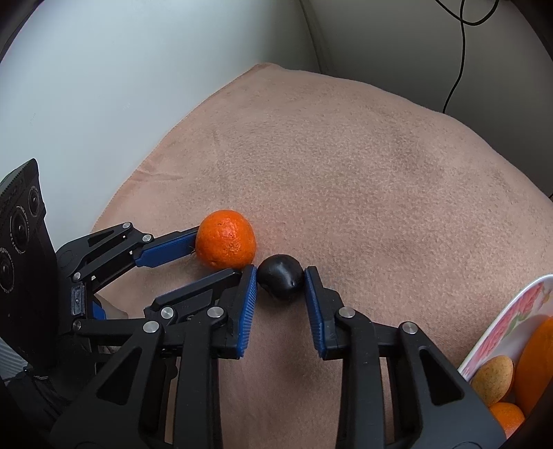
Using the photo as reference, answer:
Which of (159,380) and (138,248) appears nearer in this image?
(159,380)

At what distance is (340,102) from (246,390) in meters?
0.244

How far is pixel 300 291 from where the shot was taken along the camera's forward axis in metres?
0.119

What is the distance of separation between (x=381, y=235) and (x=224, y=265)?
0.310 ft

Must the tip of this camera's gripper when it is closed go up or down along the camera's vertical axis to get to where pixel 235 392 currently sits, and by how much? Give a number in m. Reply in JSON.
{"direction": "down", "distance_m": 0.074}

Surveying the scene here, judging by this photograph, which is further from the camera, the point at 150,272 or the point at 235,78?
the point at 235,78

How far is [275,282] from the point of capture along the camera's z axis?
110 mm

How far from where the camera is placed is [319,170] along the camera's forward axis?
15.1 centimetres

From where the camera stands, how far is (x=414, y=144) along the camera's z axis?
0.133 metres

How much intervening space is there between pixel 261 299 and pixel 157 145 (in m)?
0.234

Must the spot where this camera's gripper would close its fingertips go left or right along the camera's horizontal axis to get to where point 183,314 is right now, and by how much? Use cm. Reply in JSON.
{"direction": "left", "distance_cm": 4.9}

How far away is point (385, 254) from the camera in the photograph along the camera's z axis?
11.2cm

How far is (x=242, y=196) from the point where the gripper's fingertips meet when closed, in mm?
70

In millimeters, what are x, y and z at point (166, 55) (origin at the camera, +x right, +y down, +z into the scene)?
(-132, -194, 172)

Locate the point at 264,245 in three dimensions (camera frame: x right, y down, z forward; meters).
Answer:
(-0.009, 0.018, 0.141)

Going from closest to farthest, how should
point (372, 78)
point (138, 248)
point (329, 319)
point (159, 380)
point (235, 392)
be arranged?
point (159, 380)
point (329, 319)
point (235, 392)
point (138, 248)
point (372, 78)

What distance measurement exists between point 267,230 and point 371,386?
0.378 ft

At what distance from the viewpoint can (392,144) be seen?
0.458 feet

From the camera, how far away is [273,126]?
188mm

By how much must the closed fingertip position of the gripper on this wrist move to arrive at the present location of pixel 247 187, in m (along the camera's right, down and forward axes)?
(-0.025, -0.061, 0.037)

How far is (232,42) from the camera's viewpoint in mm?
216

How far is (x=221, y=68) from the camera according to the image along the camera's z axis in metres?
0.235

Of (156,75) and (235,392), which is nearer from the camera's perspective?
(235,392)

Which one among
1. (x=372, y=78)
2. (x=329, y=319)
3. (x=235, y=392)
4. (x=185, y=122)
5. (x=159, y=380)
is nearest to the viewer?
(x=159, y=380)

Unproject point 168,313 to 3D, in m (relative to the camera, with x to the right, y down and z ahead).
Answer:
(-0.052, 0.045, 0.083)

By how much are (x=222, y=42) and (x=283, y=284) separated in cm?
30.1

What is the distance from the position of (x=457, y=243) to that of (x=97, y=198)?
363 mm
